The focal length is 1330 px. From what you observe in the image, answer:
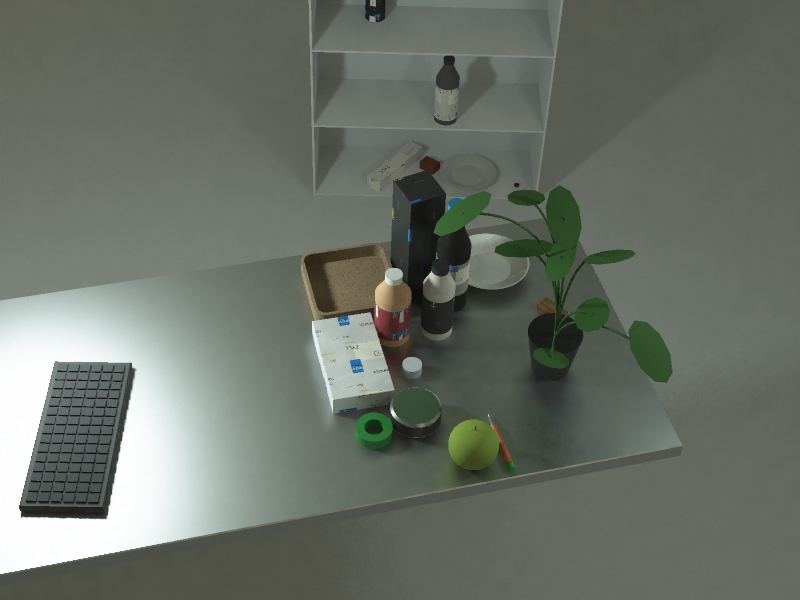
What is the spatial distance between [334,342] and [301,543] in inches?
32.91

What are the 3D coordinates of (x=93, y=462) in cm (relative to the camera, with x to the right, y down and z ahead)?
(-48.4, 25.7, 209.8)

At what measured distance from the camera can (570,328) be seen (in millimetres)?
2238

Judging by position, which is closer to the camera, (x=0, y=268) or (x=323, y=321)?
(x=323, y=321)

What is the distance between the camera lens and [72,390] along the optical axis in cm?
220.0

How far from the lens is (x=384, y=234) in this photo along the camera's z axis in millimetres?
3663

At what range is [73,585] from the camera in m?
2.858

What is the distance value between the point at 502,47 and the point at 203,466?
1.719 m

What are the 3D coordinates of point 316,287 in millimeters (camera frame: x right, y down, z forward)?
(-151, -23, 2403)

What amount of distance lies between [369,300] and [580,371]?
0.398m

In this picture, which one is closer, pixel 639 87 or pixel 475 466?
pixel 475 466

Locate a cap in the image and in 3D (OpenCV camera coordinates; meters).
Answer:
(412, 367), at (0.021, 0.114, 2.253)

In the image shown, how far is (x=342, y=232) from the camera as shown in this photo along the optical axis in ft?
12.022

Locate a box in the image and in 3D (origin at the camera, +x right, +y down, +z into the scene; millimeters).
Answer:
(415, 225), at (27, -129, 2294)

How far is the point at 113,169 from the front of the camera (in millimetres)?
3824

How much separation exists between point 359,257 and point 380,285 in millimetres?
221

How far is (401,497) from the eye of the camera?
2.087 metres

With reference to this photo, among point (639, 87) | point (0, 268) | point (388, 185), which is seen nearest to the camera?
point (0, 268)

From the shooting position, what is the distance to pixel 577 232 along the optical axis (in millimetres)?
2059
